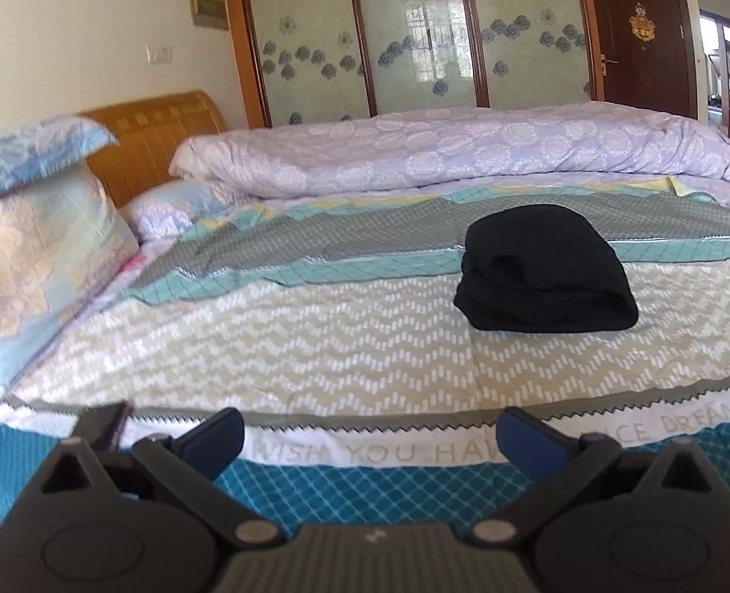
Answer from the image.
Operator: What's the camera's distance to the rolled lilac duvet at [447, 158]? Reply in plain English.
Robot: I'd estimate 1041 mm.
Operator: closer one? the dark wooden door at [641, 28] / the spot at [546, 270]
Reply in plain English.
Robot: The spot at [546, 270] sits closer.
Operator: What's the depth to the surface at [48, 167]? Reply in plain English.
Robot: Depth: 602 mm.
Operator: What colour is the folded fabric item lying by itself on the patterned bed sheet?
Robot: Black
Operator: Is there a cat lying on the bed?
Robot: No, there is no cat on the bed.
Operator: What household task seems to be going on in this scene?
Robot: Folding or tidying clothes
